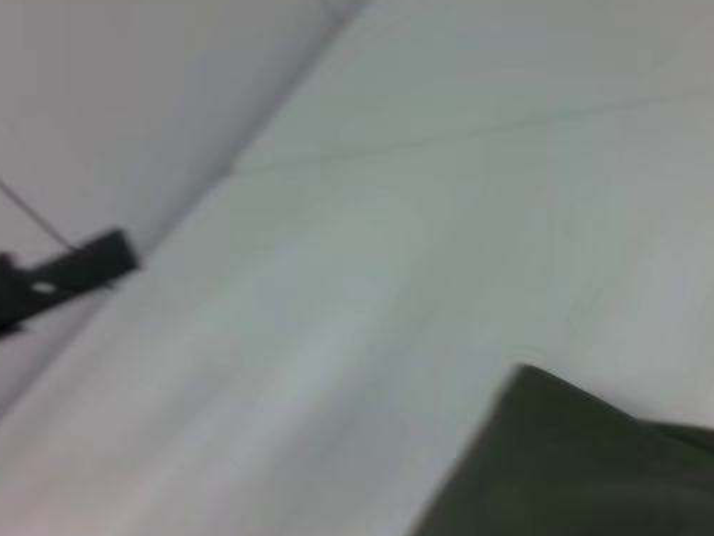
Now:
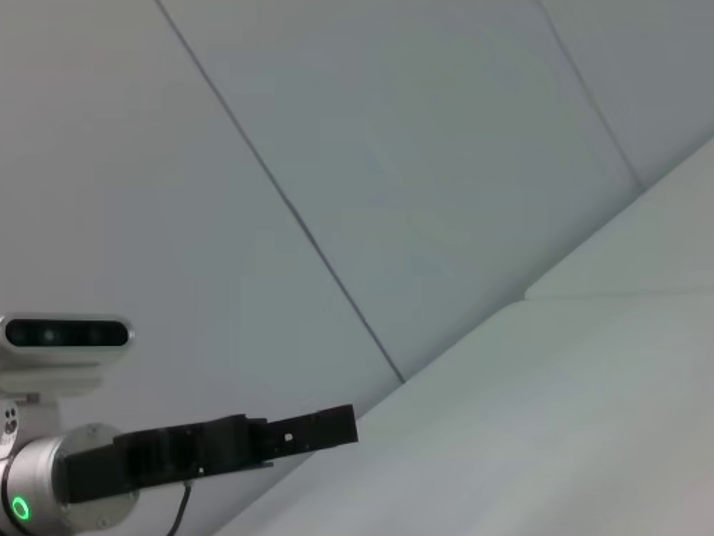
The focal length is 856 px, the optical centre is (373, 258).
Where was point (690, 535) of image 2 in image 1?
[418, 460]
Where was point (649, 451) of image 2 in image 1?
[375, 356]
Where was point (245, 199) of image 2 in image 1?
out of view
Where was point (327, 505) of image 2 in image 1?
[47, 461]
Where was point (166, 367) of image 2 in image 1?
out of view
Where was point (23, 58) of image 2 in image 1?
out of view
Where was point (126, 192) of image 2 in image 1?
out of view
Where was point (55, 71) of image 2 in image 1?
out of view
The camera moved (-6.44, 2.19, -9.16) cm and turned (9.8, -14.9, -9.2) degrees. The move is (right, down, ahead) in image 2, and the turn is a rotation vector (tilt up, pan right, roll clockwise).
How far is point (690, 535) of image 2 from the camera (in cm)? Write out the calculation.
Match in image 1: (418, 460)
Lens distortion: small
With the camera's turn undone = (418, 460) rotated by (-9.8, 14.9, 9.2) degrees = (609, 661)
Disparity in y = 661 - 535 = 126 px
Pixels from centre = 661 - 258 = 403 px
Depth = (focal length × move down - pixels from centre × move ahead) / disparity = (856 × 2.19 - 403 × (-9.16)) / 126 = (1874.64 - (-3691.48)) / 126 = 5566.12 / 126 = 44.2 cm
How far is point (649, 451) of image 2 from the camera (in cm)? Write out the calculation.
Match in image 1: (375, 356)
Lens distortion: small
With the camera's turn undone = (375, 356) rotated by (-9.8, 14.9, 9.2) degrees = (577, 533)
Disparity in y = 533 - 451 = 82 px
Pixels from centre = 533 - 258 = 275 px
Depth = (focal length × move down - pixels from centre × move ahead) / disparity = (856 × 2.19 - 275 × (-9.16)) / 82 = (1874.64 - (-2519)) / 82 = 4393.64 / 82 = 53.6 cm
